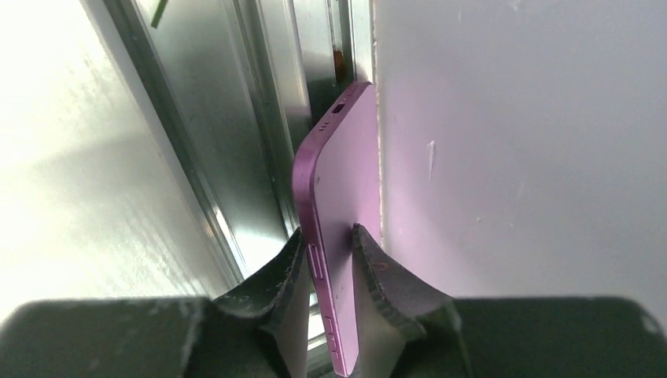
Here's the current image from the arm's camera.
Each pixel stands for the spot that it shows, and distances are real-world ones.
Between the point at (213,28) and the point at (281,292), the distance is seventy millimetres.
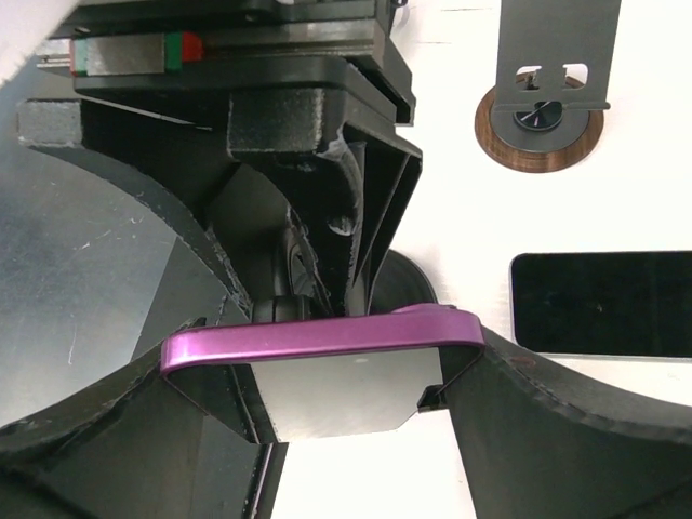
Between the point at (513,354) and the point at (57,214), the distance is four hundred seventy-nine millimetres.
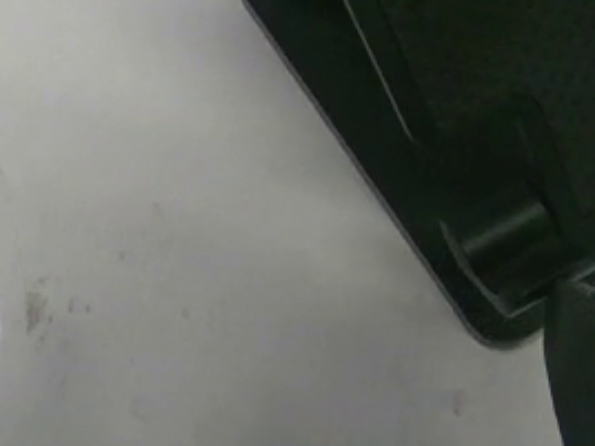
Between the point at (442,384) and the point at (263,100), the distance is eighty-two millimetres.
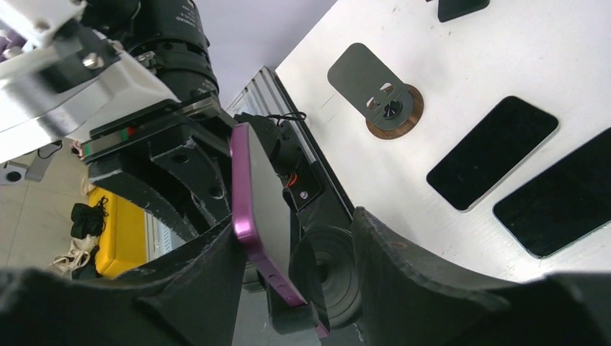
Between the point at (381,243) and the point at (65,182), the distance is three thousand three hundred thirty-six millimetres.
